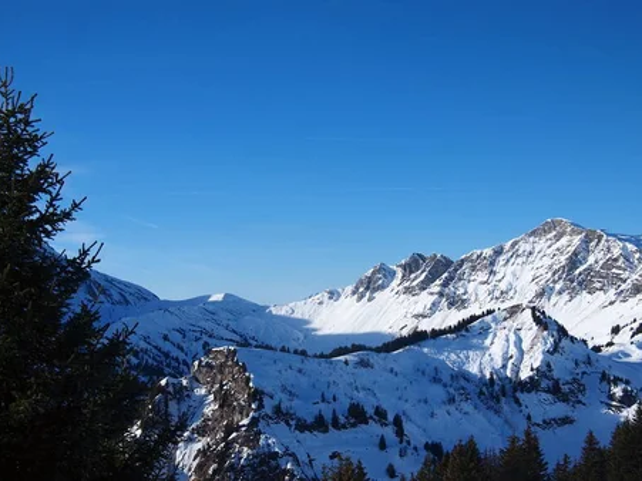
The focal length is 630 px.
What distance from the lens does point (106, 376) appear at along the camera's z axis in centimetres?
1245

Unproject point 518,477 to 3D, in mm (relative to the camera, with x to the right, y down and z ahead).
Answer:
(19017, 22794, 61349)

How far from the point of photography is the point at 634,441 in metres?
53.6

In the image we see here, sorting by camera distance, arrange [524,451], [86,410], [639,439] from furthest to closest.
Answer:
1. [524,451]
2. [639,439]
3. [86,410]

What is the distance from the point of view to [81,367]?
1213 cm

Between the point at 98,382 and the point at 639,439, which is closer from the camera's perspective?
the point at 98,382

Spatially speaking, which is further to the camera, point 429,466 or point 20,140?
point 429,466

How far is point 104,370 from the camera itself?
12509mm

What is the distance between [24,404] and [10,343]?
117 centimetres

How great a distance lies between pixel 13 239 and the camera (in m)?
12.4

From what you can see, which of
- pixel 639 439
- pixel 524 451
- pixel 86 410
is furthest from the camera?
pixel 524 451

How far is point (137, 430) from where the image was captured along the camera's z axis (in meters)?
15.4

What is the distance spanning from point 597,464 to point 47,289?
64529 mm

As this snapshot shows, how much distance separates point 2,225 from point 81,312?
2298 mm

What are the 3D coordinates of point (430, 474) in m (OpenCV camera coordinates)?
(11.03, 23.59, 64.14)

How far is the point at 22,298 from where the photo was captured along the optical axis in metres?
12.1

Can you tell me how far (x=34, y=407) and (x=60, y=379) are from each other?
91cm

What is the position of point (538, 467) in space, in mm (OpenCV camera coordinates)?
(21437, 22361, 62853)

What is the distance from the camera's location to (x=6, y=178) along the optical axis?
12705mm

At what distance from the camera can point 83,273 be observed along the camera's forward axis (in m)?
13.3

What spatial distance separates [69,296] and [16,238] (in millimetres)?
1541

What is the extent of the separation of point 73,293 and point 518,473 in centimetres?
5835
